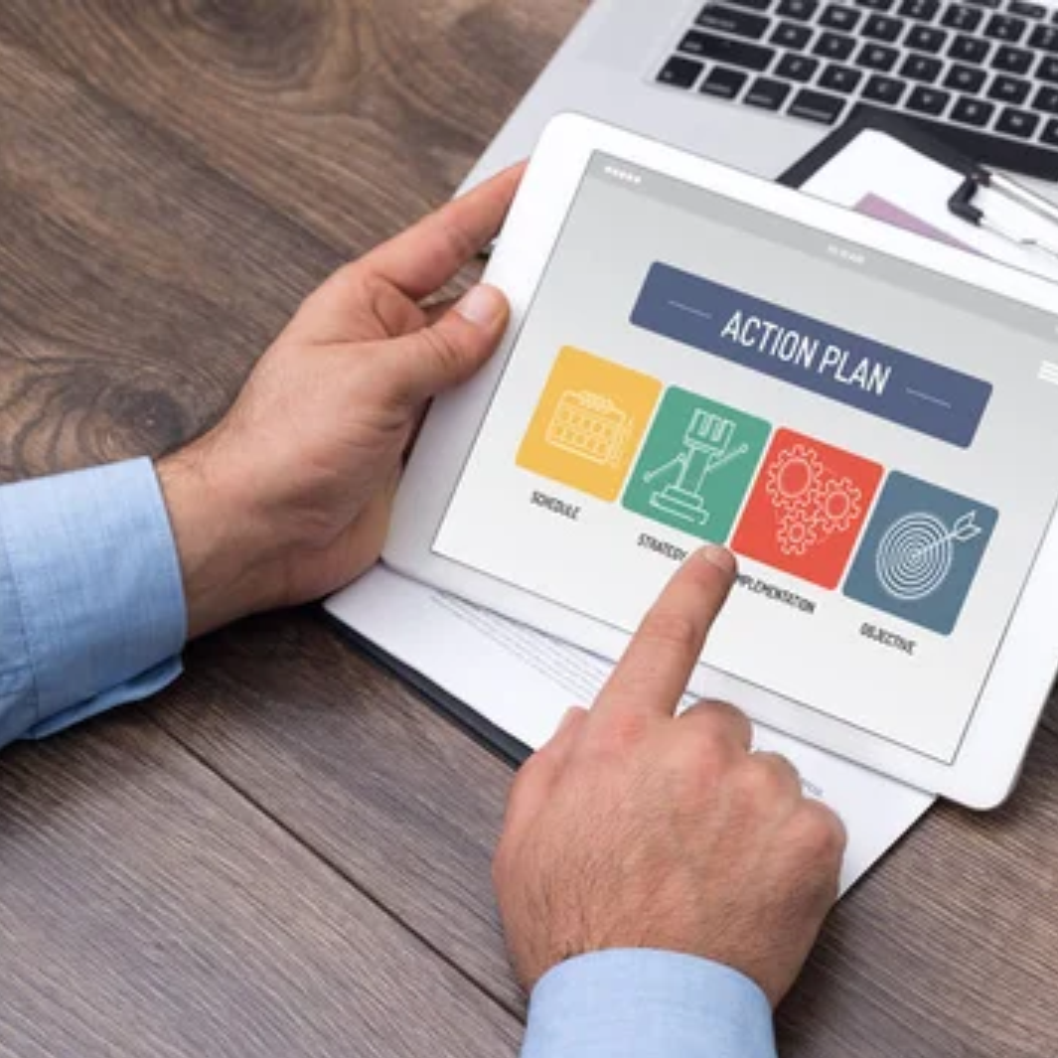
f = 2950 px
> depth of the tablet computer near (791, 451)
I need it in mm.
About 1084 millimeters.
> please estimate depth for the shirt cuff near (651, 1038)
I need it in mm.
It's roughly 986 millimeters from the lens.
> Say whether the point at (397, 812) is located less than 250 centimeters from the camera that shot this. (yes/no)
Yes.
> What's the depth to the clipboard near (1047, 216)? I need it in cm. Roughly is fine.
Somewhere near 119 centimeters.
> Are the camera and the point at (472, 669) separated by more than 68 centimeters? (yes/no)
Yes.
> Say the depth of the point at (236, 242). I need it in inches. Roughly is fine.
49 inches or so.
